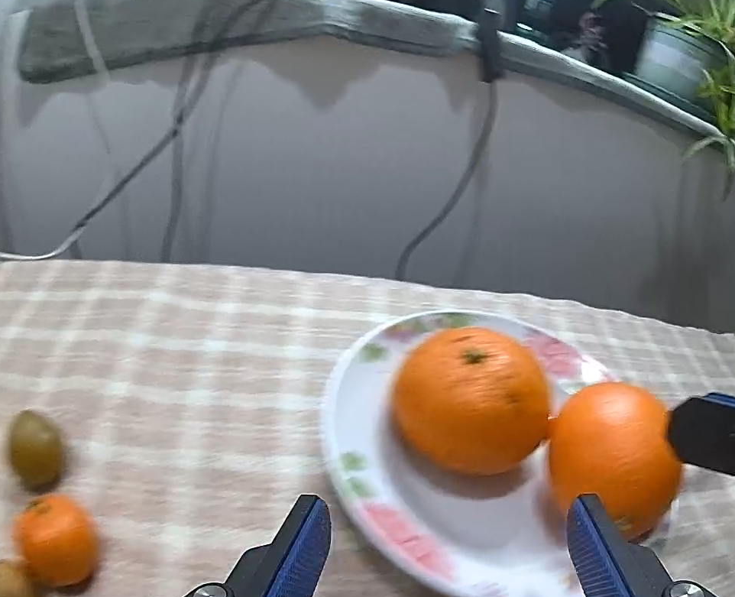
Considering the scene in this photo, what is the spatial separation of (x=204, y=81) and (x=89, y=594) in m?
0.394

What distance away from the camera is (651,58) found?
459 millimetres

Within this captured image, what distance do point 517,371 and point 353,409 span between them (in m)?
0.074

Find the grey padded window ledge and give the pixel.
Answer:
[247,23]

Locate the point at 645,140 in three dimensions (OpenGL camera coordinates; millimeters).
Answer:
(290, 187, -428)

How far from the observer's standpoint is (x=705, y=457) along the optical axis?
3.72 inches

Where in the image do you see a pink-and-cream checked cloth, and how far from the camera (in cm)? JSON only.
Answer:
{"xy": [170, 348], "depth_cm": 25.2}

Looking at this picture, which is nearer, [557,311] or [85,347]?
[85,347]

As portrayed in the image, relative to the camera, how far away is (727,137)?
0.332m

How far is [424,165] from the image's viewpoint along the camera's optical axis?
448 mm

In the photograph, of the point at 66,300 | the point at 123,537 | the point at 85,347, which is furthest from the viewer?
the point at 66,300

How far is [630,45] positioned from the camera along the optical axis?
33.01 inches

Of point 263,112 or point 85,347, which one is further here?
point 263,112

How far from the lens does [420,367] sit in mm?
197

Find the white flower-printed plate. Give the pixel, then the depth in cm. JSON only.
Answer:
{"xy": [354, 409], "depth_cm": 20.4}

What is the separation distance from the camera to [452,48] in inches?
14.49

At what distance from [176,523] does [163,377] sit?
86 millimetres

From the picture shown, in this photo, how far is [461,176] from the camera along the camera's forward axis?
45.7 centimetres

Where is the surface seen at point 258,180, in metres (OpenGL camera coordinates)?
(-0.108, 0.116, -0.443)

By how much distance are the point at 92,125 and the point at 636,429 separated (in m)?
0.496
